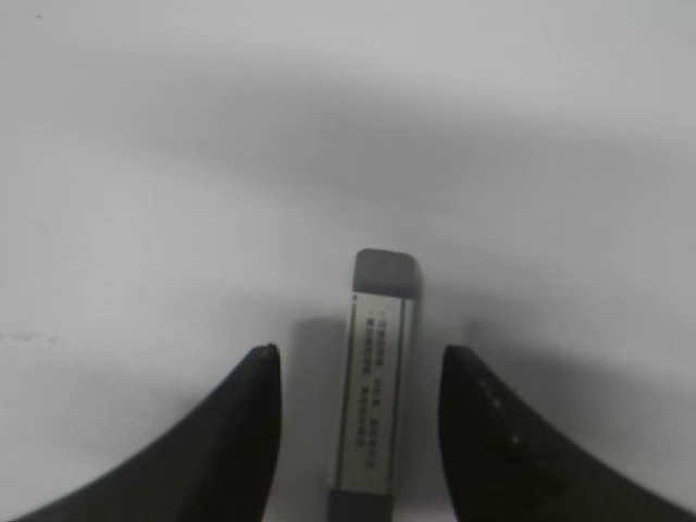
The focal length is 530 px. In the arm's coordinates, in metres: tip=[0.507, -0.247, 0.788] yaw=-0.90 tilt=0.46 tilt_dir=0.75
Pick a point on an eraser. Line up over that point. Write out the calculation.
Eraser: at (375, 380)
Spot straight below the gripper: (358, 377)
Gap right in the picture ≈ 0.004 m
Gap up in the picture ≈ 0.000 m
Picture right, in the arm's axes = (cos(yaw), sin(yaw)) = (cos(-0.90), sin(-0.90)) = (0.622, -0.783)
Picture up, in the arm's axes = (-sin(yaw), cos(yaw)) = (0.783, 0.622)
Move = gap right * picture right + gap up * picture up = 0.004 * (0.622, -0.783) + 0.000 * (0.783, 0.622) = (0.002, -0.003) m
New position = tip + move = (0.507, -0.247) + (0.002, -0.003) = (0.509, -0.250) m
Distance to move = sqrt(0.002^2 + (-0.003)^2) = 0.004 m
Lined up already (within 0.02 m)? 0.004 < 0.02, so yes
